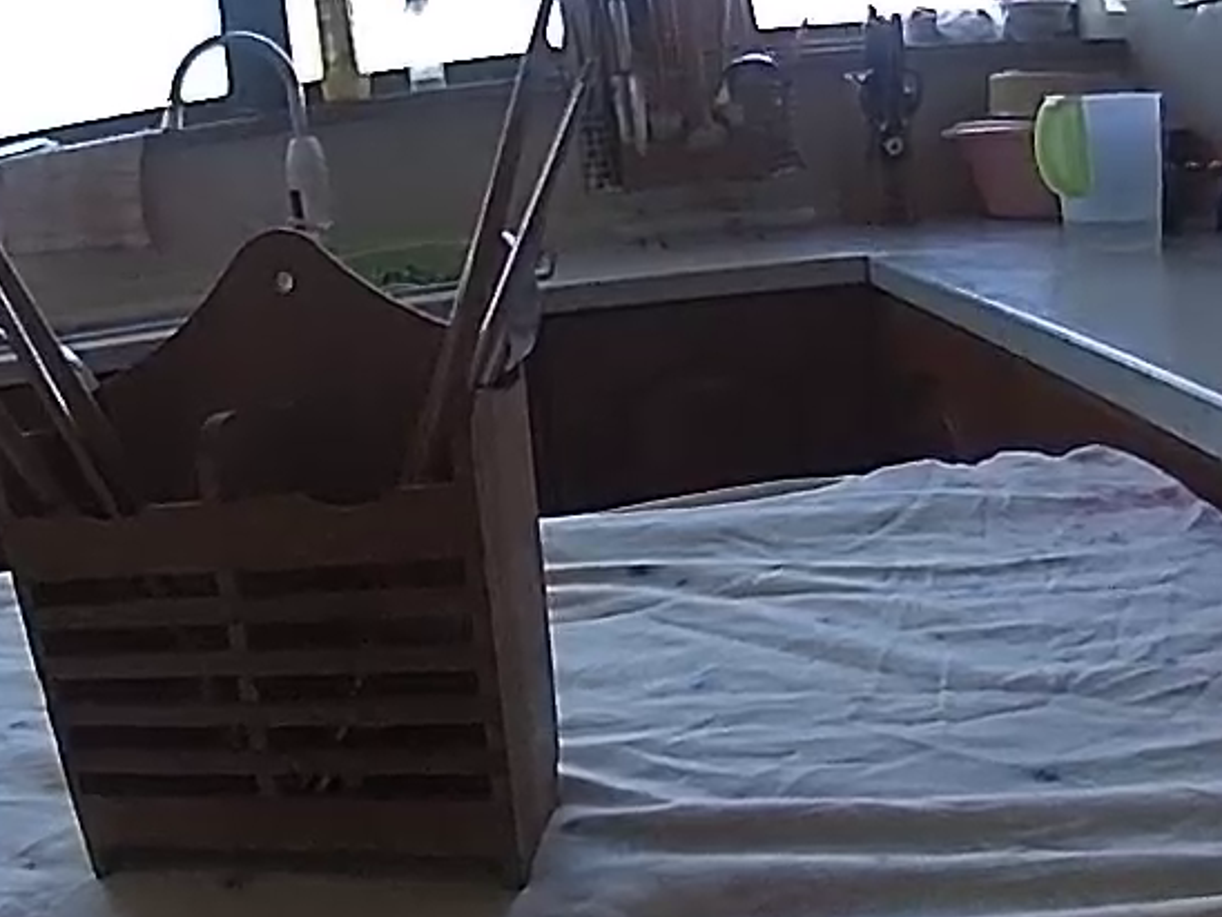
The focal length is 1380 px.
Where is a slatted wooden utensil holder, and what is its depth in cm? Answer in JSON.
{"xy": [304, 665], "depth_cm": 37.8}
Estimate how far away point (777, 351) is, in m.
1.432
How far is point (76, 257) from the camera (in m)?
2.009
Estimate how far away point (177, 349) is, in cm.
42.7
